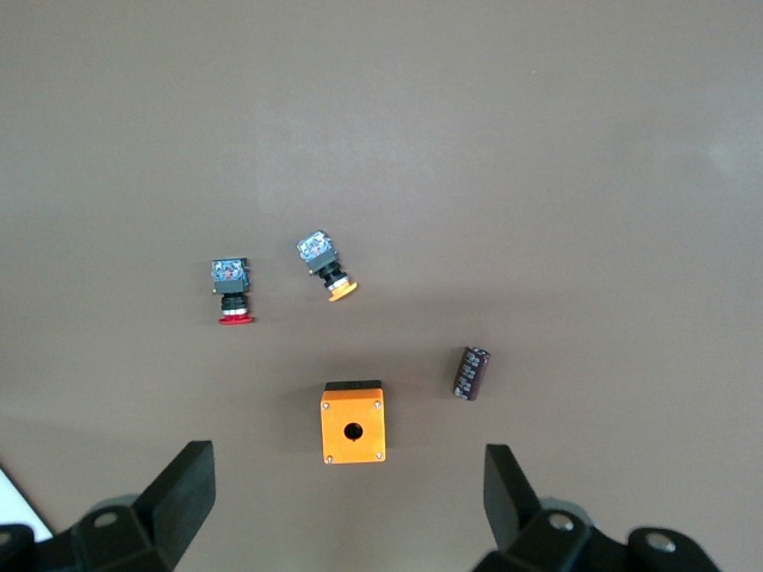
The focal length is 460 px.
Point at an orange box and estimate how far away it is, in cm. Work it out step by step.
Position in the image: (351, 404)
Edge pixels: (351, 381), (355, 462)
Span in pixels = √((355 - 351)² + (462 - 381)²) = 81 px
Actual span ≈ 9.5 cm
Distance from the camera = focal length × actual span / span in pixels = 460 × 9.5 / 81 = 54.0 cm
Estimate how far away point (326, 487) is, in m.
0.606
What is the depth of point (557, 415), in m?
0.598
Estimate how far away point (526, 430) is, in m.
0.600
